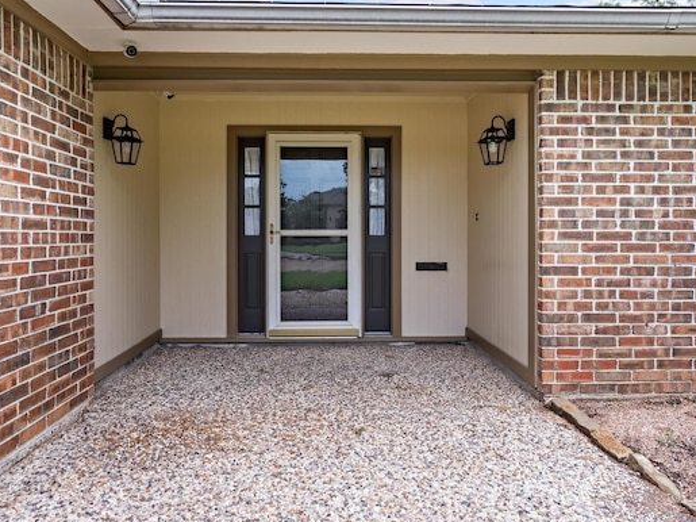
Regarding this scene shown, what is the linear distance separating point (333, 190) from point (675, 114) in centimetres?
274

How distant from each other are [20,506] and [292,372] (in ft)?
6.74

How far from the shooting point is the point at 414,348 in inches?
182

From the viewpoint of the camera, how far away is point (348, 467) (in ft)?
7.38

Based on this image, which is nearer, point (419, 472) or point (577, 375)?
point (419, 472)

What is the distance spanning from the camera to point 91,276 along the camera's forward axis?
301 centimetres

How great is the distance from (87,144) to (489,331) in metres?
3.26

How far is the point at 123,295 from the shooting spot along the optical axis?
3.80m

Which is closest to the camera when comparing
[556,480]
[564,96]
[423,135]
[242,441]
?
[556,480]

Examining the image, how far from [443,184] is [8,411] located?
3.80 meters

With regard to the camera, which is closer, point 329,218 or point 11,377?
point 11,377

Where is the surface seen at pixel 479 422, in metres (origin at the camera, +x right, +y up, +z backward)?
(0.73, -0.90, -2.80)

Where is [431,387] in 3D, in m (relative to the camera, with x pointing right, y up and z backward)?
(0.57, -0.87, -3.45)

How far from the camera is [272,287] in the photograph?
184 inches

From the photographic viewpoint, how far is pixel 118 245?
145 inches

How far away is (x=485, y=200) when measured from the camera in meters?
4.20

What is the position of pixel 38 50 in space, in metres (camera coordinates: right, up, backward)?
(-1.53, 1.04, -2.43)

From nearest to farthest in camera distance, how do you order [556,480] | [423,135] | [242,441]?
[556,480] < [242,441] < [423,135]

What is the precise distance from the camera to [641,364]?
3.12 meters

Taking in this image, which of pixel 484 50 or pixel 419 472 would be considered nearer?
pixel 419 472

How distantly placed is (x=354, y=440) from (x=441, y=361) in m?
1.76

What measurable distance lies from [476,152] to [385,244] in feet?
3.87

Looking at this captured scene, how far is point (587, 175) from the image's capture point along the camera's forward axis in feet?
10.1
